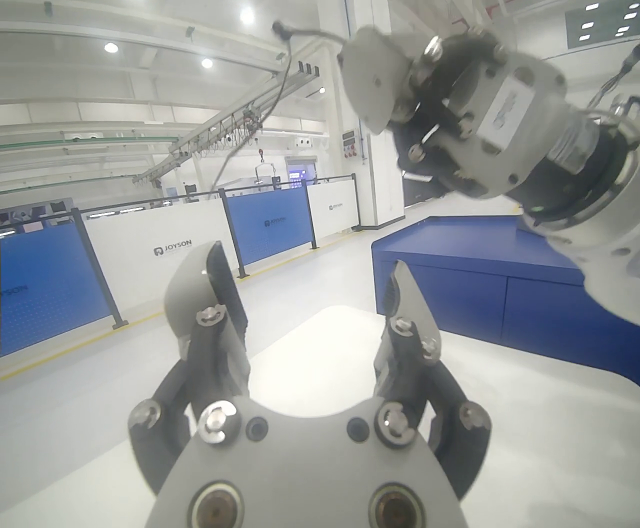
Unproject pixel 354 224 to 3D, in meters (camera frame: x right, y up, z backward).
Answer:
(0.848, 0.755, -4.686)

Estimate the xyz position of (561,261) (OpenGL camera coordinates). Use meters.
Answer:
(0.458, 0.004, -0.407)

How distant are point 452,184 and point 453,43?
7.5 cm

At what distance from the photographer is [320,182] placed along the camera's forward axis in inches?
159.58

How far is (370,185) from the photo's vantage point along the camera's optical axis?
14.135ft

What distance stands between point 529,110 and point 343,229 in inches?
174.85

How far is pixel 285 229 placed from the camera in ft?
11.983

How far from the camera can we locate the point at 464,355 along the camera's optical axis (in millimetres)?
419

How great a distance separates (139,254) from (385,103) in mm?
2972

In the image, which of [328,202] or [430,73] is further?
[328,202]

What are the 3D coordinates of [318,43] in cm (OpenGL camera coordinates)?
(12.1, 369.9, -384.0)

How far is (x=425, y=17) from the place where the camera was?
4.662 metres

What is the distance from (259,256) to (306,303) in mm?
1447

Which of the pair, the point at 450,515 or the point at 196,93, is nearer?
the point at 450,515

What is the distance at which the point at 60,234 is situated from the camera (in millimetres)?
1975

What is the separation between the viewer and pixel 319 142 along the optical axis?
5251mm

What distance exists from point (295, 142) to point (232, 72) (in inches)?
70.11

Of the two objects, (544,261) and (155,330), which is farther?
(155,330)

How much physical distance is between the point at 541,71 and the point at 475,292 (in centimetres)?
48.0

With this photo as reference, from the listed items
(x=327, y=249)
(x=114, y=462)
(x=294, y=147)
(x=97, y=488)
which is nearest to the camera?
(x=97, y=488)

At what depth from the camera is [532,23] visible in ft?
15.304

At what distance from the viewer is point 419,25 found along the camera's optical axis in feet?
15.505

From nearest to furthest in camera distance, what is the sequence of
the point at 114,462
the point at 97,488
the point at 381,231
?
the point at 97,488
the point at 114,462
the point at 381,231
